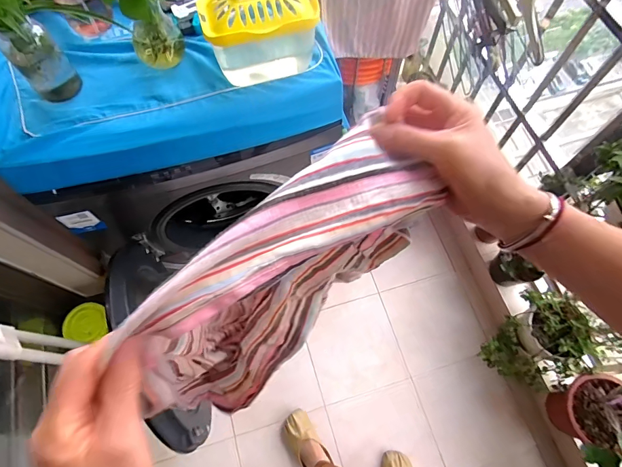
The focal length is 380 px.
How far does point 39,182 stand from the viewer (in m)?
0.640

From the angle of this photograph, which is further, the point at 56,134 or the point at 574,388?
the point at 574,388

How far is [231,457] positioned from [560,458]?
39.41 inches

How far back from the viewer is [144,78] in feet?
2.234

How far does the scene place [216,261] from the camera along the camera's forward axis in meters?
0.235

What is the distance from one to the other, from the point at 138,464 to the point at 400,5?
3.367 ft

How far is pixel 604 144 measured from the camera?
744 millimetres

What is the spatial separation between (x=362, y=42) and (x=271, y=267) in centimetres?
93.6

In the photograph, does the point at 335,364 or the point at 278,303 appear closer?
the point at 278,303

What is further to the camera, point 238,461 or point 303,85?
point 238,461

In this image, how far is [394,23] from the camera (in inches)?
37.81

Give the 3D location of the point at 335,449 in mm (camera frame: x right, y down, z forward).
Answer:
(74, 663, 1166)

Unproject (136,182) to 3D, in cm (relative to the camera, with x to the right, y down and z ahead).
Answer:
(-38.9, -11.5, 85.1)

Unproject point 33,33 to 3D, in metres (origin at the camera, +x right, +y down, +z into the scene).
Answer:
(-0.418, -0.301, 0.573)

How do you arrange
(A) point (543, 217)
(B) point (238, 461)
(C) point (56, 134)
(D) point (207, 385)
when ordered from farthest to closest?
(B) point (238, 461) → (C) point (56, 134) → (D) point (207, 385) → (A) point (543, 217)

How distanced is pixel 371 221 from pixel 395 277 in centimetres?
114.4

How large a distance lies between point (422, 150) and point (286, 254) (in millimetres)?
136

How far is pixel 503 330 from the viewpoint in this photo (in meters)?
1.142

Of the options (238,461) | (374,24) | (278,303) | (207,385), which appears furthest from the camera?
(238,461)

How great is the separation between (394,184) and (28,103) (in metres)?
0.677

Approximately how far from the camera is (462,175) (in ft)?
0.940

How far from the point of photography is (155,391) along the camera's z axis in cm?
26.1

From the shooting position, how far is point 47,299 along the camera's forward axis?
1.106 meters
